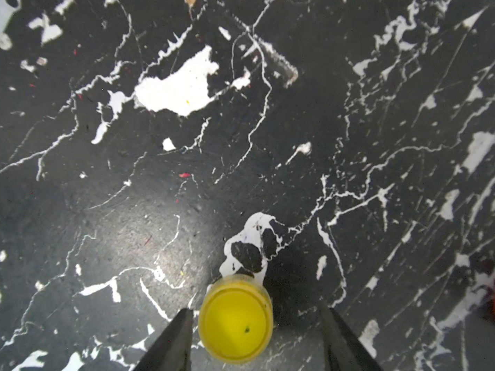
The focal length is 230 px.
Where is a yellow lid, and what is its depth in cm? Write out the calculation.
Location: (236, 309)
Endpoints: (198, 318), (272, 318)
Apparent size = 272 - 198 = 74 px
Real size ≈ 2.8 cm
Distance from the camera = focal length * real size / apparent size = 230 * 2.8 / 74 = 8.7 cm
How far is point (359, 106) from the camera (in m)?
0.108
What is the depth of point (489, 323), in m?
0.111
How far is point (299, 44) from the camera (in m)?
0.108
